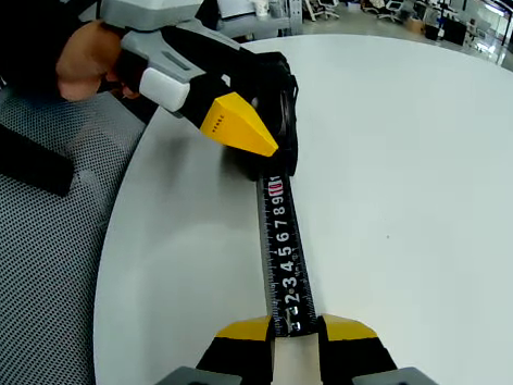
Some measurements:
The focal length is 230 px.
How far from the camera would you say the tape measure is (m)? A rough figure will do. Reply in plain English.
0.12 m from the camera.
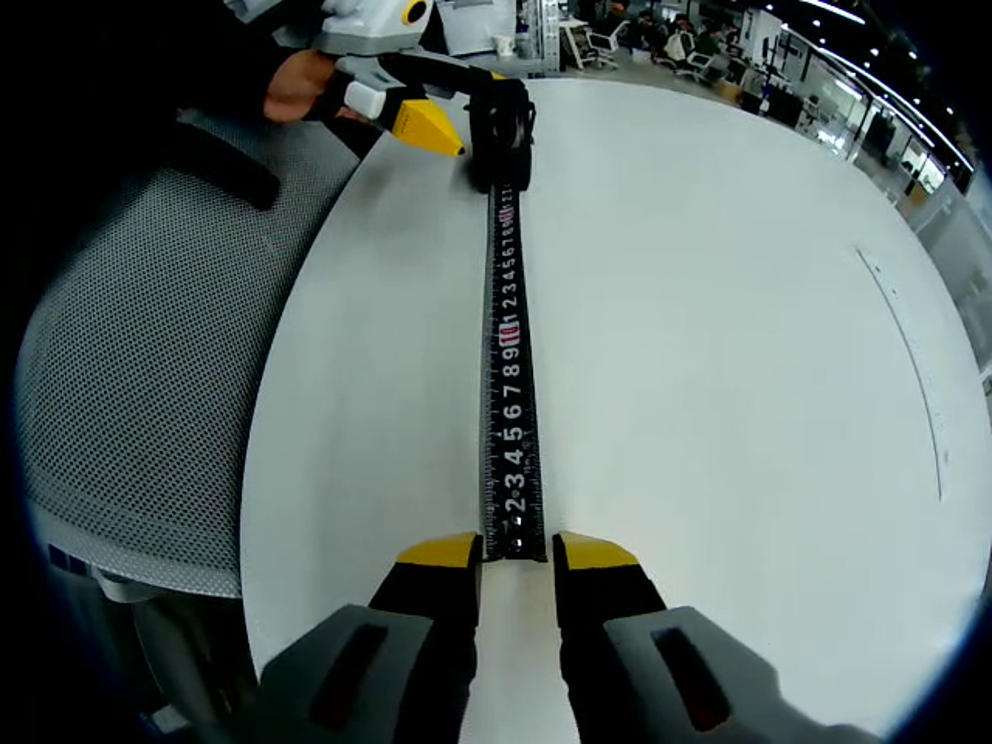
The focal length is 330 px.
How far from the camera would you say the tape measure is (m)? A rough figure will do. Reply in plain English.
0.13 m from the camera.
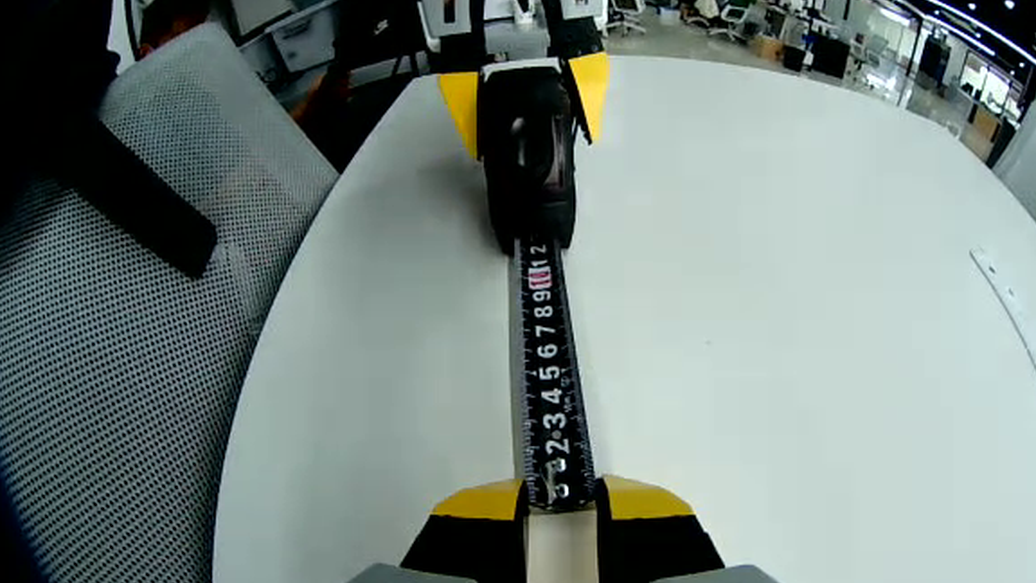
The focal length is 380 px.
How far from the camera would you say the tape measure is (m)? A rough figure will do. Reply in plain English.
0.13 m from the camera.
